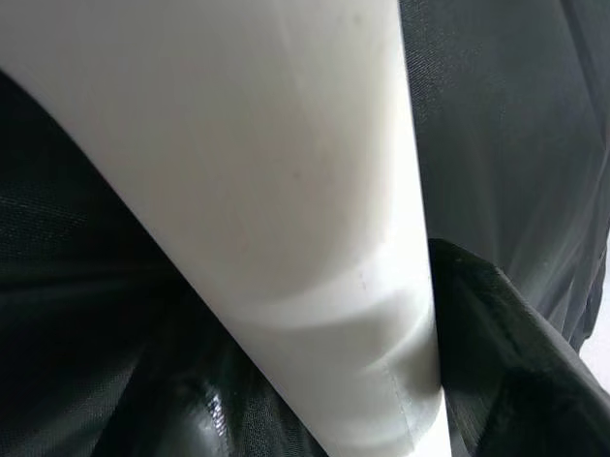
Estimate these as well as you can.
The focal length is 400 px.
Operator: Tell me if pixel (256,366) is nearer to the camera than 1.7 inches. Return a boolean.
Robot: false
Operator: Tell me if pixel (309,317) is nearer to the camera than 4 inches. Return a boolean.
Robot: true
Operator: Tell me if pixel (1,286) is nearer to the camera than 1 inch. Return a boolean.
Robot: false
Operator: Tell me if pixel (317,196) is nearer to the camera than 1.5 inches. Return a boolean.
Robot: false
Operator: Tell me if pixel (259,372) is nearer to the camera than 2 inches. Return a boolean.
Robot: false
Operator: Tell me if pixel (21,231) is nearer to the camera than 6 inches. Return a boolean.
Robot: true
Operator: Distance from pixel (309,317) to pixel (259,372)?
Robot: 0.9 inches
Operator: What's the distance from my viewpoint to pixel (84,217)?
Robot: 2.8 inches
